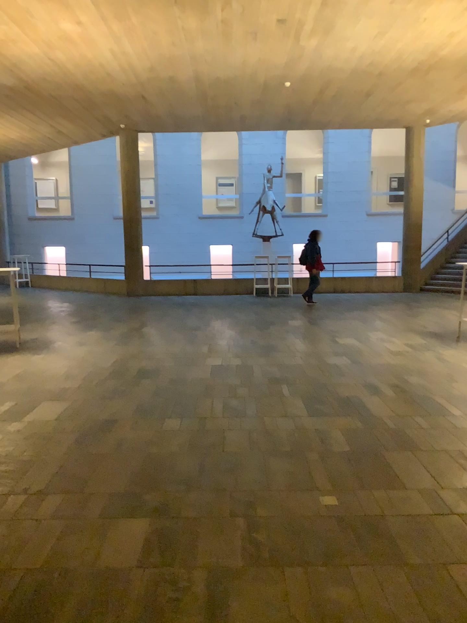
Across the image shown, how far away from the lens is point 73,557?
253 centimetres

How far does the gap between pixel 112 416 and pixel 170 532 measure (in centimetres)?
199

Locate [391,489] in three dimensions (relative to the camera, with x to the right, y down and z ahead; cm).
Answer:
(98, 114, 319)

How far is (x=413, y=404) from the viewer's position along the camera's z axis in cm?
482

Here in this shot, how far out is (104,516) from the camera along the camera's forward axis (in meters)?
2.90

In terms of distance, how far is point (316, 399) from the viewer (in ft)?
16.3

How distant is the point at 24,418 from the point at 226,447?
1.92 m

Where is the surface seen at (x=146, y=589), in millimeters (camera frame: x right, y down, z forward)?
(-386, 1268, 2301)

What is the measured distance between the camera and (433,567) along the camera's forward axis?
2.43 m

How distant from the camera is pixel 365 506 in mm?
2986

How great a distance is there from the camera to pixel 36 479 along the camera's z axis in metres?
3.39

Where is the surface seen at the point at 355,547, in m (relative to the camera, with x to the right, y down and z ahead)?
(0.62, 1.22, 2.59)

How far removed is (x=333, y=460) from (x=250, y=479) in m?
0.66

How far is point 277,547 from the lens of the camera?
2.59 metres

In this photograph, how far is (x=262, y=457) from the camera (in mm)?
3670
